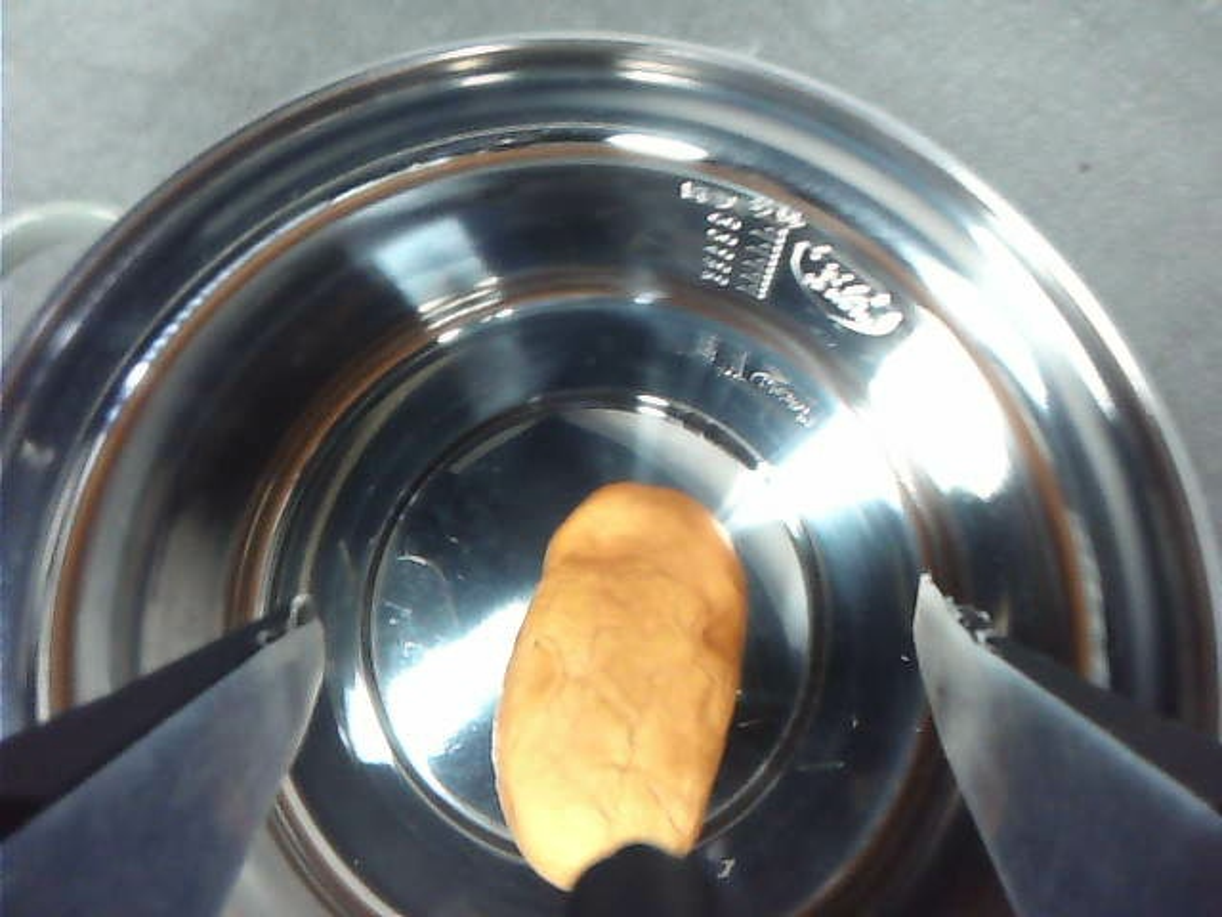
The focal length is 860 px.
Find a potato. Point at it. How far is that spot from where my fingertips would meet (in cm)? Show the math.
Where the fingertips would meet: at (625, 621), depth ≈ 13.4 cm
Potato: at (621, 677), depth ≈ 17.9 cm
Forward = object depth - fingertip depth = 17.9 - 13.4 = 4.5 cm
Right of the fingertips ≈ -0.1 cm
Down from the fingertips ≈ 2.0 cm
Total distance = sqrt(forward^2 + right^2 + down^2) = sqrt(4.5^2 + (-0.1)^2 + 2.0^2) = 4.9 cm
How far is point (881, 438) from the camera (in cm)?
22.5
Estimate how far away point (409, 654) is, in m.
0.258
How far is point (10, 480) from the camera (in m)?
0.164
